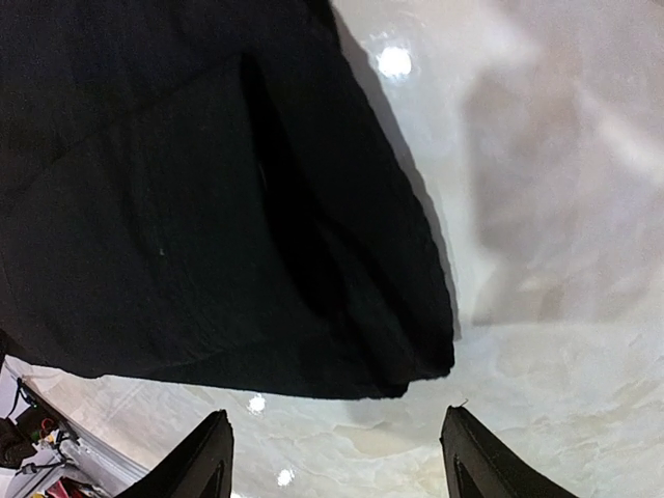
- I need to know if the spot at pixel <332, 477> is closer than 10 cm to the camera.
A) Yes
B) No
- B
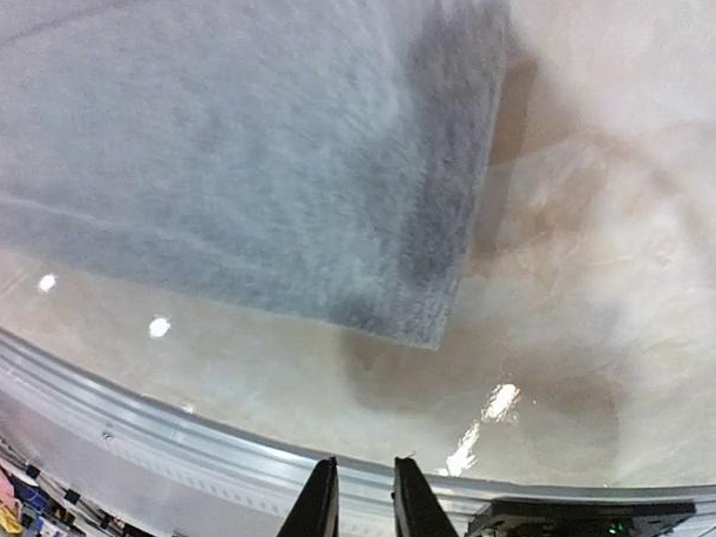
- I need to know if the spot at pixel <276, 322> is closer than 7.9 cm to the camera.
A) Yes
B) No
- B
